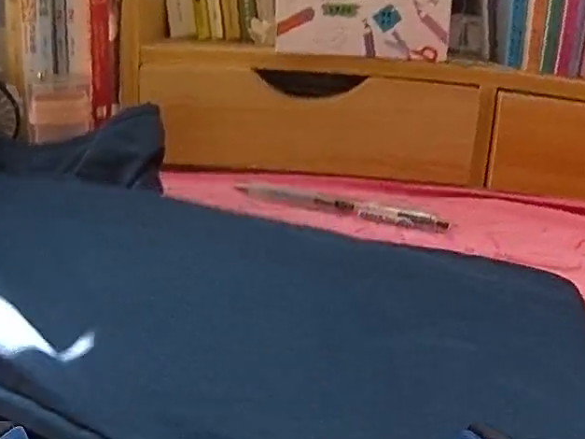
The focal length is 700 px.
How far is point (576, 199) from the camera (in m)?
0.445
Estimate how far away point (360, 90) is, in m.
0.444
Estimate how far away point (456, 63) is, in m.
0.435
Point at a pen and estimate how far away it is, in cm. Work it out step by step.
Position in the image: (408, 218)
Edges: (237, 187), (449, 225)
Span in pixels = sqrt((449 - 237)**2 + (225 - 187)**2) = 215 px
Real span ~ 13.6 cm
Depth = focal length * real span / span in pixels = 700 * 13.6 / 215 = 44.3 cm
